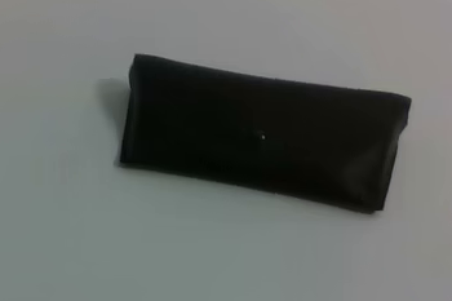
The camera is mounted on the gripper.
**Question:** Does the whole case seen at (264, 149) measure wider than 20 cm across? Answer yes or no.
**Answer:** no

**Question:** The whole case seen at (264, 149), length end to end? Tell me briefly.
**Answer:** The maximum extent of the whole case seen at (264, 149) is roughly 16.4 cm.

